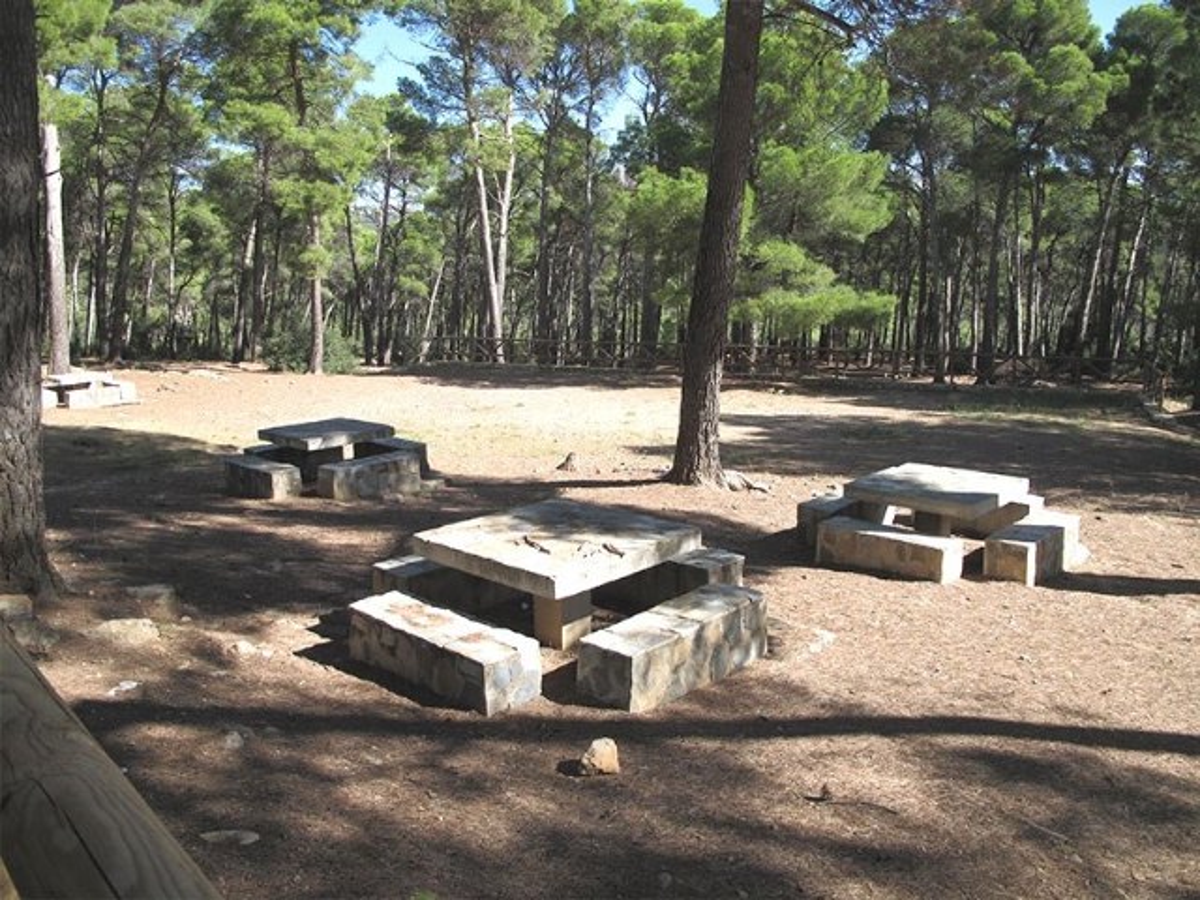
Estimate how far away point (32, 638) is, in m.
3.898
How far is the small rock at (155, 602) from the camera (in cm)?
473.8
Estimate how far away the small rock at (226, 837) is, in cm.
269.7
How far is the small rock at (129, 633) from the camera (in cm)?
421.1
